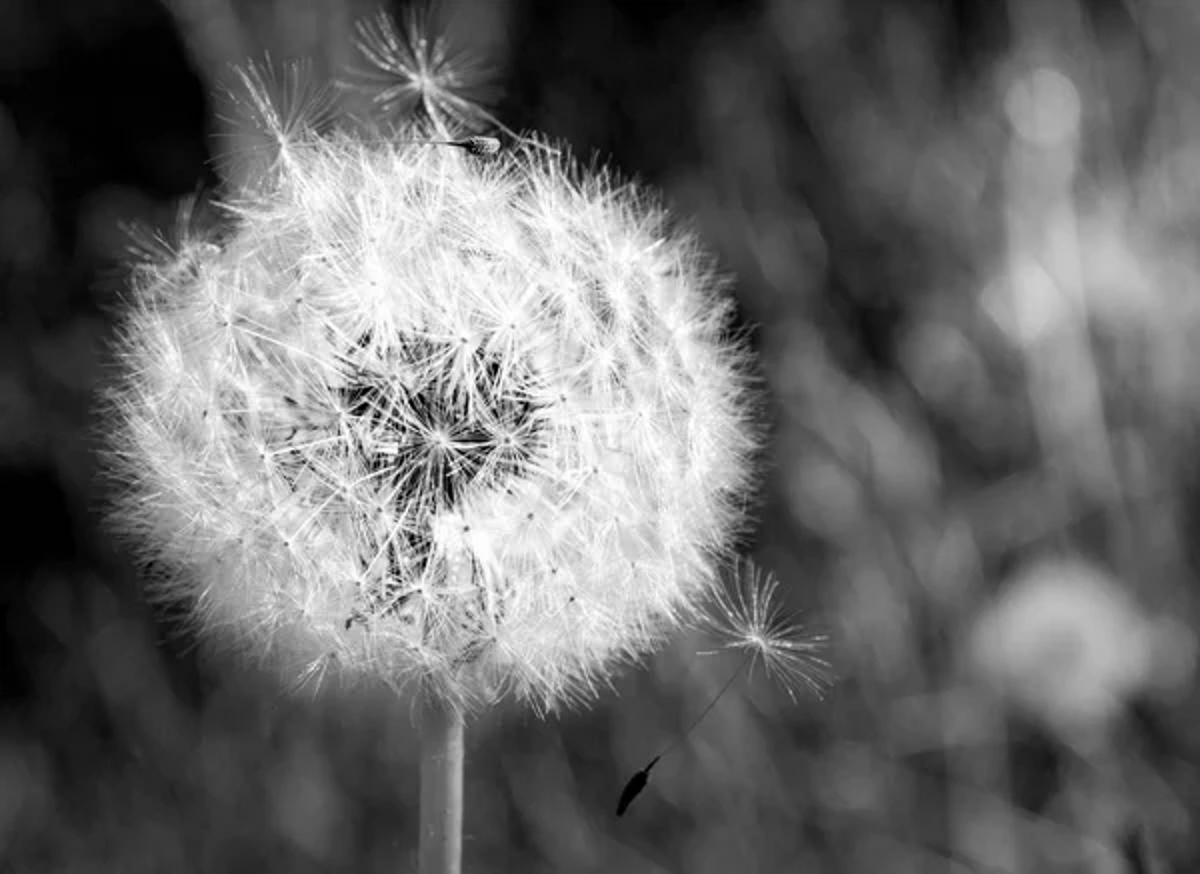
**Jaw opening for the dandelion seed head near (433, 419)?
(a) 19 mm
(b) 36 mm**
b

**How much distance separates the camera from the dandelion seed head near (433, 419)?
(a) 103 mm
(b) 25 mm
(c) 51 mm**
a

